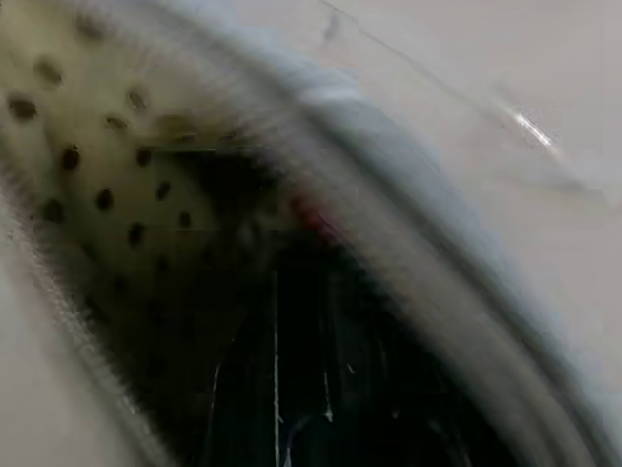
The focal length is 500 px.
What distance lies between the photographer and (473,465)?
0.184ft

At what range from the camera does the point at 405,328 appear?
0.065 m

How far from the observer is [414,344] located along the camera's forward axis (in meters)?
0.064

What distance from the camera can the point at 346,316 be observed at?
65mm
